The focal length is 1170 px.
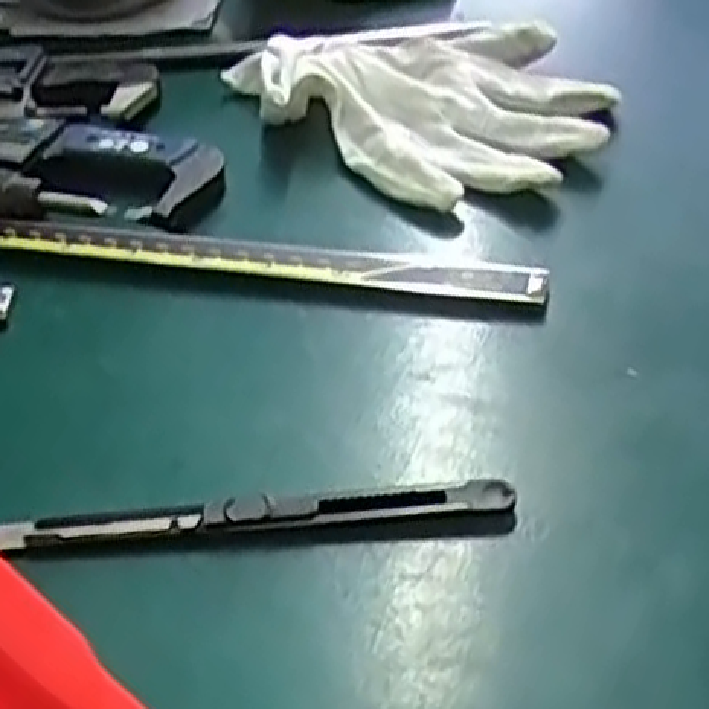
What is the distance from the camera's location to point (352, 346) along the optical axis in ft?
1.257

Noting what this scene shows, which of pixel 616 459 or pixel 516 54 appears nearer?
pixel 616 459

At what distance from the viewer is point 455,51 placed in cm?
47.3

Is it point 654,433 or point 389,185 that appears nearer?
point 654,433

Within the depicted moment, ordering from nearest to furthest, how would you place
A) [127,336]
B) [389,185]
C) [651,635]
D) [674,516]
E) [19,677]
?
[19,677]
[651,635]
[674,516]
[127,336]
[389,185]

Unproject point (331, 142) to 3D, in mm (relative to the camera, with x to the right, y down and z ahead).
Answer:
(-9, -81, 451)

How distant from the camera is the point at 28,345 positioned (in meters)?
0.390

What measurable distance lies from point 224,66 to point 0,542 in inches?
9.47

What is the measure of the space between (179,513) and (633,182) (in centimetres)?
21.6

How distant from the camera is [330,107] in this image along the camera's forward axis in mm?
453

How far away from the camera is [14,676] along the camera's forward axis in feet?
0.723

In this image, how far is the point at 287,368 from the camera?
0.380 m

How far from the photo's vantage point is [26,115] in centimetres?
46.2

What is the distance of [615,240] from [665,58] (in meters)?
0.154

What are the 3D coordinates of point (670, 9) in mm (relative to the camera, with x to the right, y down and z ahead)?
(145, -158, 546)

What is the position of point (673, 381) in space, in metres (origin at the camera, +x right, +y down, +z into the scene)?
(0.098, 0.009, 0.364)

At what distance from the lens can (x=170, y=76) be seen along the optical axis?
0.495 m

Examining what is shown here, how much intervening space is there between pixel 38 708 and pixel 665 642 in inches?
5.99

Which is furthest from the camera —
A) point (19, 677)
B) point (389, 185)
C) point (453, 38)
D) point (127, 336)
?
point (453, 38)

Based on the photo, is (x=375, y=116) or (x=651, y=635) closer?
(x=651, y=635)

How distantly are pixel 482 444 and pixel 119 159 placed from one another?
18.9 cm

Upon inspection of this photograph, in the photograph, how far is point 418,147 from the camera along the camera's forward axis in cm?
43.9

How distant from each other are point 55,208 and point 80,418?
0.100 metres
